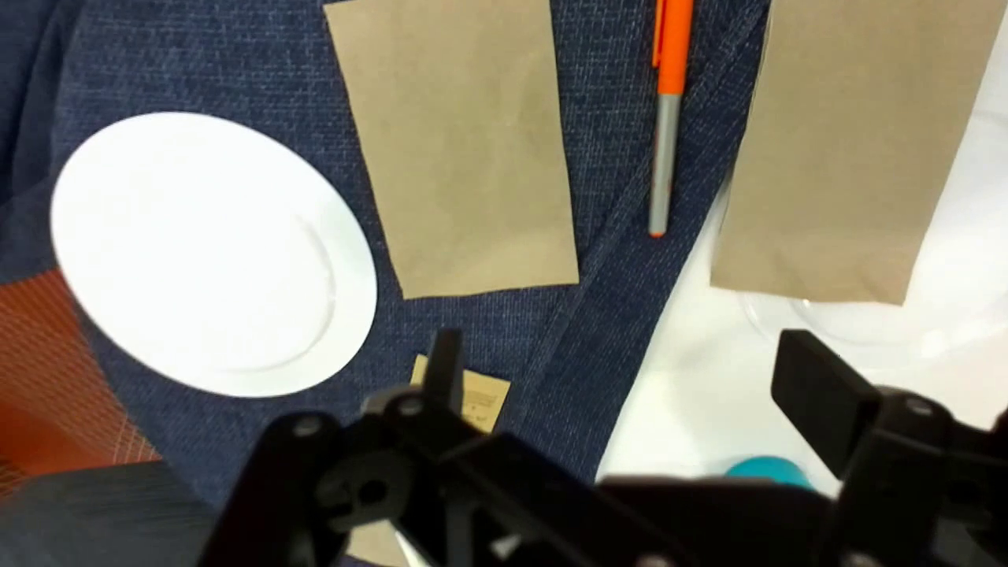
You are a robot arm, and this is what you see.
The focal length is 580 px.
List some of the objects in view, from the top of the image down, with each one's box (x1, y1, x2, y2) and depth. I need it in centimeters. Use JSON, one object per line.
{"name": "brown paper piece", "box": [324, 0, 578, 298], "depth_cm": 29.4}
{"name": "brown paper piece", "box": [711, 0, 1005, 304], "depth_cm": 27.8}
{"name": "blue denim cloth", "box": [17, 0, 766, 505], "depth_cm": 36.0}
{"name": "orange pen", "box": [649, 0, 694, 238], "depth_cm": 27.7}
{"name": "white plate", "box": [742, 15, 1008, 372], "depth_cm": 33.2}
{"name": "white plate", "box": [51, 113, 376, 397], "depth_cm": 33.9}
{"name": "orange woven fabric", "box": [0, 270, 158, 495], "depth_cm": 77.1}
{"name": "brown paper piece", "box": [347, 521, 409, 567], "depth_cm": 45.3}

